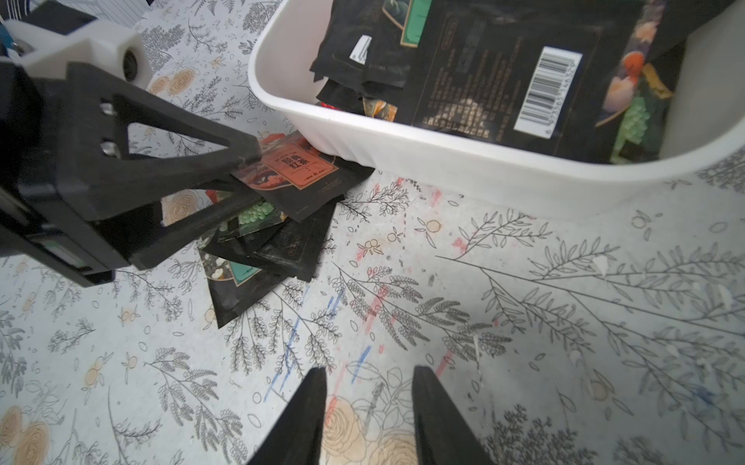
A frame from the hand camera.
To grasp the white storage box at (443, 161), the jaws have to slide right.
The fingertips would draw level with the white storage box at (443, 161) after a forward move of 65 millimetres.
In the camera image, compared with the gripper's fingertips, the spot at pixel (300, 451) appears lower.
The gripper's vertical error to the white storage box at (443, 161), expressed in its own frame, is 60 millimetres up.
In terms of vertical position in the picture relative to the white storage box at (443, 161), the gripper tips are further down.
